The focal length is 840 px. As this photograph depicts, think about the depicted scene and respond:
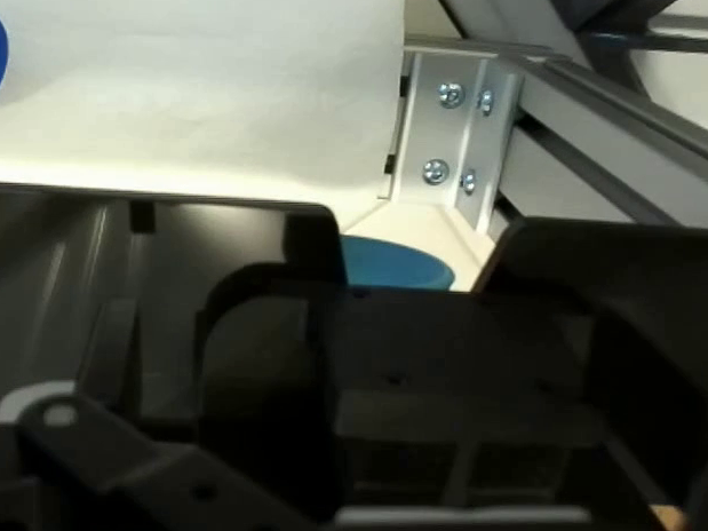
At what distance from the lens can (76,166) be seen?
0.379 metres

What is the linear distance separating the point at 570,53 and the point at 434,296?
12.13 inches

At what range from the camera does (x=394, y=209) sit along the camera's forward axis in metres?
0.456

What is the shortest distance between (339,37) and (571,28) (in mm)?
137

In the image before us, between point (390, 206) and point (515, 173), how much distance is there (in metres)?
0.087

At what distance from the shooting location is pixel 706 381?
0.454ft

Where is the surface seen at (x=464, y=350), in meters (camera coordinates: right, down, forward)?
(0.023, 0.018, 0.184)

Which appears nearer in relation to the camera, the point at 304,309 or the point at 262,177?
the point at 304,309

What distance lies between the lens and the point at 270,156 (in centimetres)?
40.3

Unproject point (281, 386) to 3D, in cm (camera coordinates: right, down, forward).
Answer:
(-1.7, 2.9, 20.0)

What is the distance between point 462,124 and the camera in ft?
1.379

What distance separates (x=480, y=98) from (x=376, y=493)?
275mm

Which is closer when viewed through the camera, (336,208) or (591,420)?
(591,420)

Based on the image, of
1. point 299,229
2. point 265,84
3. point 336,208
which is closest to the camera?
point 299,229

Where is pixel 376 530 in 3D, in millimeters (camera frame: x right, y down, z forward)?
(2, 30, 97)

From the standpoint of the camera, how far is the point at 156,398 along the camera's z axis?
206 mm

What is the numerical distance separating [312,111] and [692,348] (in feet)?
0.916

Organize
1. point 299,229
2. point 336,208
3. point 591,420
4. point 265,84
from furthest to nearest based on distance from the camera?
point 336,208, point 265,84, point 299,229, point 591,420

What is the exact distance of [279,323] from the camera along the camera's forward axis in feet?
0.643

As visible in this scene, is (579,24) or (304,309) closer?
(304,309)

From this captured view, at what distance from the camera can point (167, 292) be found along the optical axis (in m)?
0.195

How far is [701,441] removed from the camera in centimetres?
13.8

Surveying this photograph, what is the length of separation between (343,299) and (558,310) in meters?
0.052
